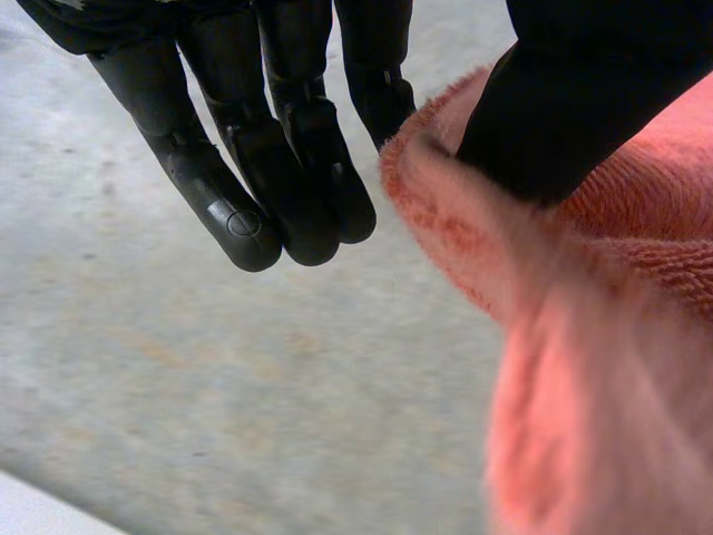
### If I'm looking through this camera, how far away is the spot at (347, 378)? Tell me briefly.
That's 62 centimetres.

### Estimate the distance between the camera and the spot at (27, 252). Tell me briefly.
The spot at (27, 252) sits about 61 centimetres away.

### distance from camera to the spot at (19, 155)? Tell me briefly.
Roughly 64 centimetres.

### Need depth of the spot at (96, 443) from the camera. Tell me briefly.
Estimated at 58 centimetres.

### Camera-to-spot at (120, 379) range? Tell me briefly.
It's about 60 centimetres away.

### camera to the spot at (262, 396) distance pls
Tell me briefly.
61 centimetres, roughly.

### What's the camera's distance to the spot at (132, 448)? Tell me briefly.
Somewhere near 58 centimetres.

